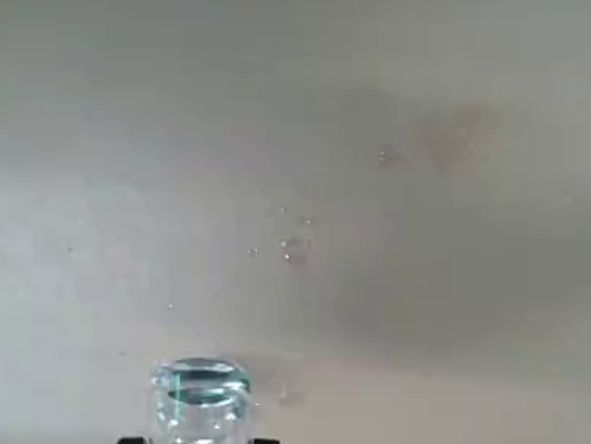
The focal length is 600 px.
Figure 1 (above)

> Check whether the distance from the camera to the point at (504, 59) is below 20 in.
Yes.
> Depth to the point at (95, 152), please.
11.2 in.
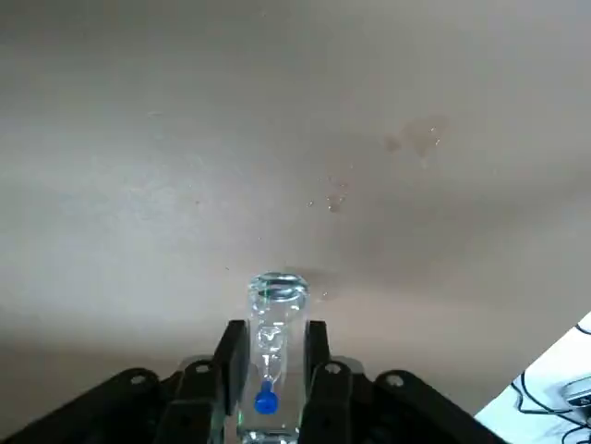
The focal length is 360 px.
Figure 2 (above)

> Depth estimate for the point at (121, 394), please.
3.8 in.
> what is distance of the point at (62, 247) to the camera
13.9 in.
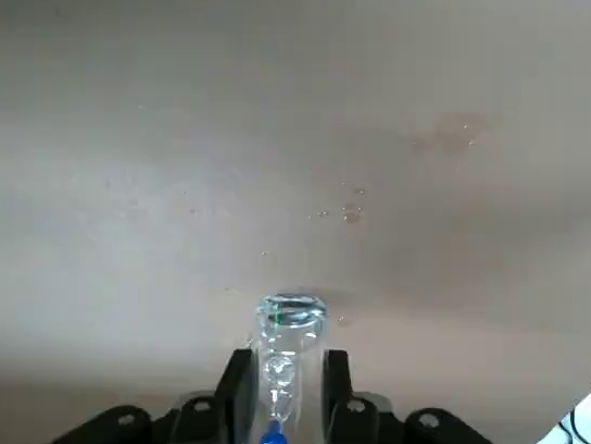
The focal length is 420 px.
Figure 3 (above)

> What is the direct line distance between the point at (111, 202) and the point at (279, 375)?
9.7 in.
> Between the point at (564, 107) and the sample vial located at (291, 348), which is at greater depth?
The point at (564, 107).
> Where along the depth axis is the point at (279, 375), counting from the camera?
5.0 in.
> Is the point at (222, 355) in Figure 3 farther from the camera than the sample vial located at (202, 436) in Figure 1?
Yes.
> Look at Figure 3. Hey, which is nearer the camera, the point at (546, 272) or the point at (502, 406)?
The point at (546, 272).
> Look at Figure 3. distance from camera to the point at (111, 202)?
12.8 in.
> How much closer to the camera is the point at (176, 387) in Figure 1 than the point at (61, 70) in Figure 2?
4.3 in.
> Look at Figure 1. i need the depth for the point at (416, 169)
11.9 in.
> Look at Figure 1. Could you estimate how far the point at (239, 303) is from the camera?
13.6 in.
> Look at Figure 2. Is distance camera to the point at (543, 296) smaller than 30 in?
Yes.
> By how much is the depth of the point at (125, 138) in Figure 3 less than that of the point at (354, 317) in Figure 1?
2.5 in.
